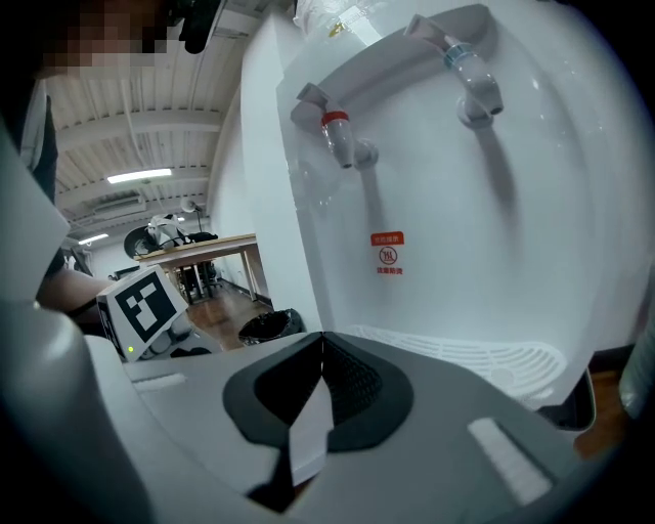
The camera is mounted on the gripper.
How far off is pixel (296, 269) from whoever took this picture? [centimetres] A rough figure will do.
53 centimeters
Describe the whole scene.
A gripper with dark jaws is in front of a white water dispenser that has two taps, a red warning label and a slotted drip tray. To the left are a black-and-white square marker and part of a person whose face is pixelated. Behind them is a room with a wooden-topped table, a black bin bag, a wooden-looking floor and a white ceiling with lights.
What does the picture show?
A wide-angle view past a gripper shows a white water dispenser with two taps, with a room behind it.
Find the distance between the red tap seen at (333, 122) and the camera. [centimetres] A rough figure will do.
10 centimeters
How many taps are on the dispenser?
There are two taps.
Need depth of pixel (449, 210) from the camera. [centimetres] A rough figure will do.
10 centimeters
